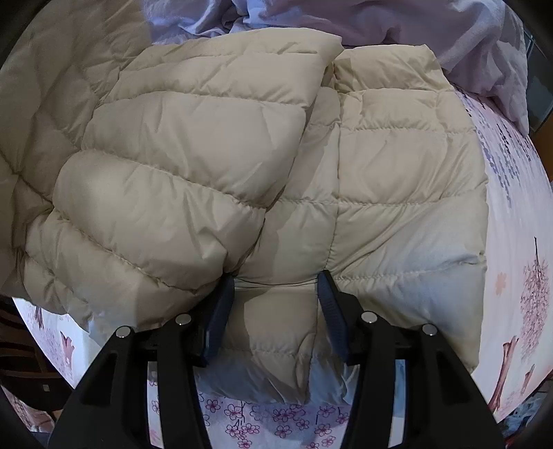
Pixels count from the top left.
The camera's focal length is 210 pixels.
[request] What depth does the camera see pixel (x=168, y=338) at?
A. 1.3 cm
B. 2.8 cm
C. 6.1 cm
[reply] C.
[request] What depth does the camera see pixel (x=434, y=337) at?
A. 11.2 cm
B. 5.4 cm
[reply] B.
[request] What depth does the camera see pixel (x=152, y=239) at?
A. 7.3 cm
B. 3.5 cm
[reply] A.
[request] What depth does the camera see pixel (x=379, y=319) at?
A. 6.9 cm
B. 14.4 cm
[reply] A.
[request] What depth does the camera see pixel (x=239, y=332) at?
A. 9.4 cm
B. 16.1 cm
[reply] A.
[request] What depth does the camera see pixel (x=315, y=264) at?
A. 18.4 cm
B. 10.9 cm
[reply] B.
